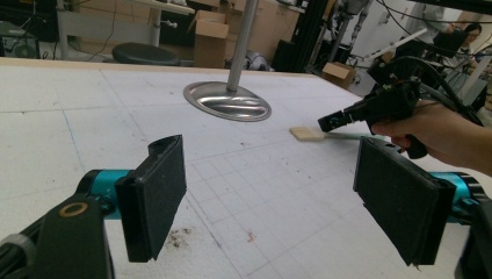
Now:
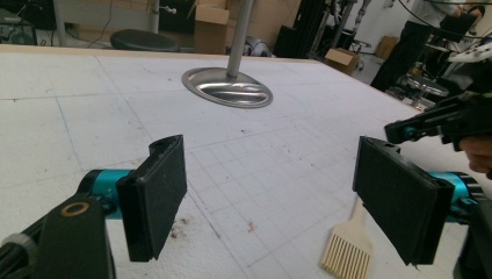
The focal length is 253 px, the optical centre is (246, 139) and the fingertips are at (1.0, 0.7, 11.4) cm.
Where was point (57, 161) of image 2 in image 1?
[64, 171]
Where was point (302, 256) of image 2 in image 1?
[299, 265]
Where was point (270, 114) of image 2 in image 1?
[269, 127]
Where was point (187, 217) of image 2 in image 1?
[189, 227]
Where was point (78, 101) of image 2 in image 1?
[84, 114]
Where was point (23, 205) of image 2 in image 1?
[33, 214]
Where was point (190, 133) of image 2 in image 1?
[192, 145]
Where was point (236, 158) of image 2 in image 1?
[235, 170]
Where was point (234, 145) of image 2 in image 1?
[234, 158]
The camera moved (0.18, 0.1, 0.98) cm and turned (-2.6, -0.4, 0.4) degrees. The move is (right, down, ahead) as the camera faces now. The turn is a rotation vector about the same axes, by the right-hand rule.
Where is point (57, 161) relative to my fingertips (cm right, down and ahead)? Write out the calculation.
Same point in image 1: (64, 171)
Lens distortion: small
Without the rotation = (64, 171) rotated by (2.6, 0.4, -0.4) degrees = (68, 161)
Disparity in x = 68 − 57 = 11 px
Pixels from centre = 68 − 246 = -178 px
Depth = (focal length × move right − pixels from centre × move ahead) ÷ disparity = (253 × 0.18 − (-178) × 0.98) ÷ 11 = (45.54 − (-174.44)) ÷ 11 = 219.98 ÷ 11 = 20.0 cm
Right of the camera ≈ -15.1 cm
Down from the camera ≈ 1.7 cm
Offset = (right, down, depth) − fingertips = (-15.1, 1.7, 20.0) − (1.0, 0.7, 11.4) = (-16.1, 1.0, 8.6) cm
Would closing now pinch that exact spot? no
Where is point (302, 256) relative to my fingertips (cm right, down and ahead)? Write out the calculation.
Same point in image 1: (299, 265)
Lens distortion: small
Without the rotation = (299, 265) rotated by (2.6, 0.4, -0.4) degrees = (301, 251)
Disparity in y = 251 − 256 = -5 px, too small to triangulate
Estimated depth ≈ 18.0 cm
Right of the camera = (x − centre x) × depth ÷ focal length = (302 − 246) × 18.0 ÷ 253 = 4.0 cm
Down from the camera = (y − centre y) × depth ÷ focal length = (256 − 139) × 18.0 ÷ 253 = 8.3 cm
Offset = (right, down, depth) − fingertips = (4.0, 8.3, 18.0) − (1.0, 0.7, 11.4) = (3.0, 7.6, 6.6) cm
Would closing now pinch that exact spot? no
